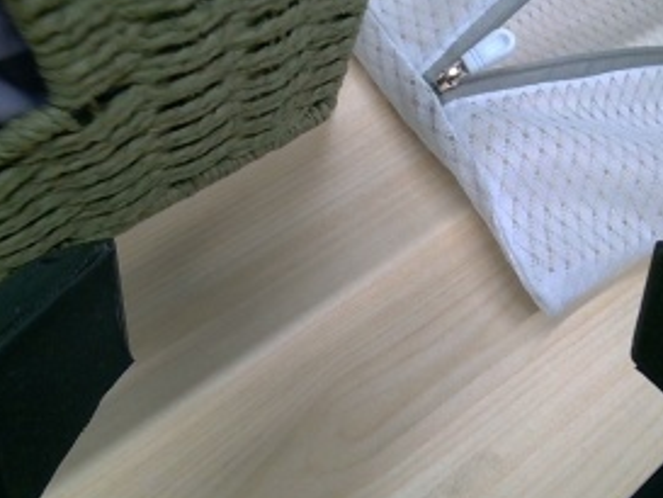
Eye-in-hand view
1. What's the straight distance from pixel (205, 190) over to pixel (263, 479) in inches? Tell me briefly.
It's about 3.8 inches.
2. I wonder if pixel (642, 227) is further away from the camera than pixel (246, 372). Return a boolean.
True
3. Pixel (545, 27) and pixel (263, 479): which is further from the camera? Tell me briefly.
Pixel (545, 27) is the more distant one.
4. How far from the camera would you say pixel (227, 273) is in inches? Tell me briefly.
It's about 6.9 inches away.
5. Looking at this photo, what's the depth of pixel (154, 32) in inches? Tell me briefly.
4.3 inches from the camera.
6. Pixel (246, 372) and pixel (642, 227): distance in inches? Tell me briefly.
Straight line: 6.3 inches.
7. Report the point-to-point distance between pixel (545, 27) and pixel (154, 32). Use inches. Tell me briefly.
Around 7.1 inches, point to point.
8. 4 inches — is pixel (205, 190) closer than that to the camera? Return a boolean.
False
